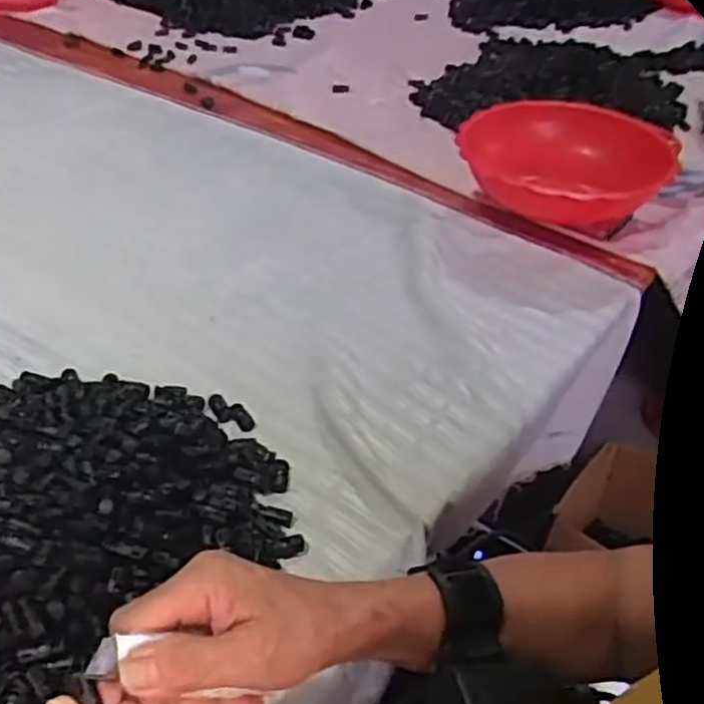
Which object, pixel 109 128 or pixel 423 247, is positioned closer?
pixel 423 247

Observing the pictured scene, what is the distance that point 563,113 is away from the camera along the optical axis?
3.149 ft

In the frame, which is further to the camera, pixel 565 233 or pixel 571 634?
pixel 565 233

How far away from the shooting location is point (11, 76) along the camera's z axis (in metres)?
1.224

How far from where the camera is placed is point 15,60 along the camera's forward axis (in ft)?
4.171

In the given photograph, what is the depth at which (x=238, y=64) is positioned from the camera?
1310mm

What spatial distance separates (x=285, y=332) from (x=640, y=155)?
0.519 metres

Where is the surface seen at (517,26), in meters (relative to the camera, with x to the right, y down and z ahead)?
(0.314, -0.615, 1.455)

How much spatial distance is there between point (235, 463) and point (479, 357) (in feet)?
0.836

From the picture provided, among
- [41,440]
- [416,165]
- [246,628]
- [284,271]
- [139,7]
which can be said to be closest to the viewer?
[246,628]

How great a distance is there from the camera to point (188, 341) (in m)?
0.713

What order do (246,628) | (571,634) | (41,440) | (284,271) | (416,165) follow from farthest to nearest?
(416,165), (284,271), (41,440), (571,634), (246,628)

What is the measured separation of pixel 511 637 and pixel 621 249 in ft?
1.867

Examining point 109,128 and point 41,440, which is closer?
point 41,440

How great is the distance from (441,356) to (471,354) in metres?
0.030

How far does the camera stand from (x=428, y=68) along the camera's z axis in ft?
4.230

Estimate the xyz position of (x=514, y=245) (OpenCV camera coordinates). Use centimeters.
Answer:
(18.2, -12.0, 86.3)

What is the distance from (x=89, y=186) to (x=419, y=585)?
2.420ft

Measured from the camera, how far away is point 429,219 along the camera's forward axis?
0.878 meters

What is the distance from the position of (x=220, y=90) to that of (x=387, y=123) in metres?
0.277

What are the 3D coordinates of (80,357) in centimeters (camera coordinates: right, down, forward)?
(-24.3, 0.5, 69.1)

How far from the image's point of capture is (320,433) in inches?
24.79

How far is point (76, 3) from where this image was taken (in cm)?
156.8
